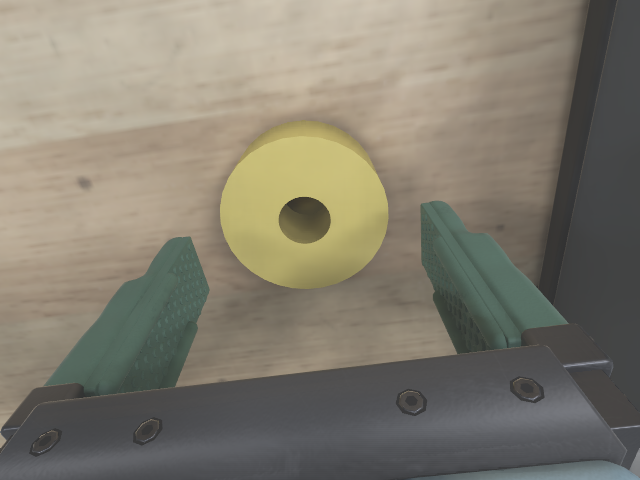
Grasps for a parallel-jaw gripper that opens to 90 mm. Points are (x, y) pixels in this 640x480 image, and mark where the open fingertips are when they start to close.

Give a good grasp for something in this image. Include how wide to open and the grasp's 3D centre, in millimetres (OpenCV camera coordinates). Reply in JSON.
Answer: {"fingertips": [[220, 180], [390, 193]], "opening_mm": 90, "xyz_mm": [-7, -28, 194]}

